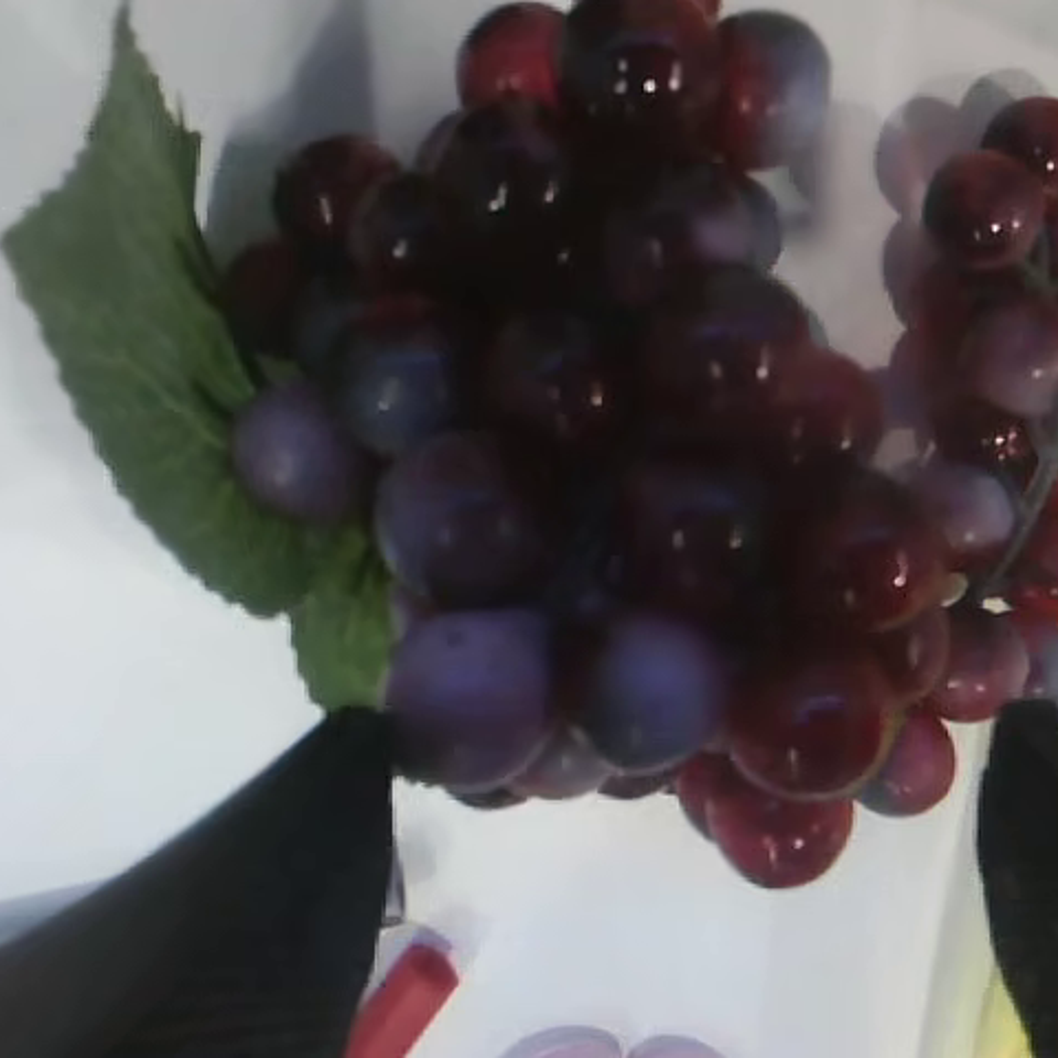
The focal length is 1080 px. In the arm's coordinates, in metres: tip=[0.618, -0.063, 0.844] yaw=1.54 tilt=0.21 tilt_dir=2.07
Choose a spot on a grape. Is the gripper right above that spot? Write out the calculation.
Grape: at (470, 673)
Where the gripper would land: (689, 778)
Offset right in the picture ≈ -0.024 m
Offset up in the picture ≈ 0.016 m
Picture right, in the arm's axes = (cos(yaw), sin(yaw)) = (cos(1.54), sin(1.54)) = (0.031, 1.000)
Picture up, in the arm's axes = (-sin(yaw), cos(yaw)) = (-1.000, 0.031)
Move = offset right · picture right + offset up · picture up = -0.024 · (0.031, 1.000) + 0.016 · (-1.000, 0.031) = (-0.017, -0.024) m
Goal = tip + move = (0.618, -0.063) + (-0.017, -0.024) = (0.601, -0.087) m
Distance to move = √((-0.017)² + (-0.024)²) = 0.029 m
Lined up (within 0.02 m)? 0.029 ≥ 0.02, so no
